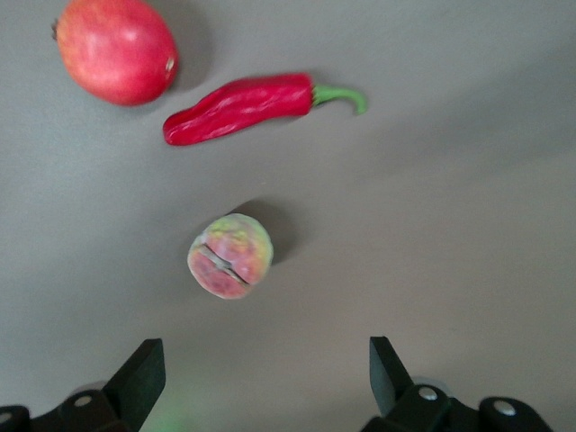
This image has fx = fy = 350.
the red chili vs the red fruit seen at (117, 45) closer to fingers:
red chili
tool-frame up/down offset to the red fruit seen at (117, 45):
up by 0.163 m
